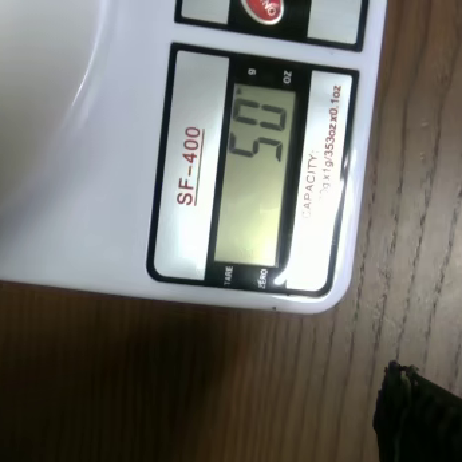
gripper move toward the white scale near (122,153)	left by 0.01 meters, then up by 0.04 meters, then forward by 0.05 meters
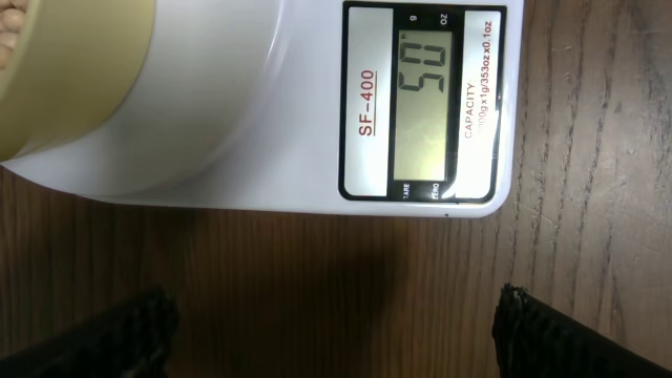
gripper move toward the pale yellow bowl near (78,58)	left by 0.06 meters, then up by 0.07 meters, then forward by 0.01 meters
